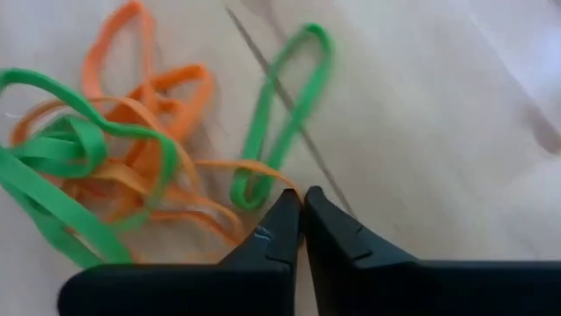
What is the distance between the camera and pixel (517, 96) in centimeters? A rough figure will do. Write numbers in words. twelve centimetres
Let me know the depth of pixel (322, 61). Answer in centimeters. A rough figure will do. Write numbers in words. twelve centimetres
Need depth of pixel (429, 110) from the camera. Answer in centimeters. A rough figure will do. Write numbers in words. twelve centimetres
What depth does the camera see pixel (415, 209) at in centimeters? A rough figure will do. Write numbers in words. eleven centimetres
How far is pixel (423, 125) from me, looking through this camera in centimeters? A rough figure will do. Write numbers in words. twelve centimetres
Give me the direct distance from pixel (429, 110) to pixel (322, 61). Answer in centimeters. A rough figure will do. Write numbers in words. five centimetres
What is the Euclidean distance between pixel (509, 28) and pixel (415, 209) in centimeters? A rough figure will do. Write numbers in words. nine centimetres
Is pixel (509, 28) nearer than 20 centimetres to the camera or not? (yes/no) yes
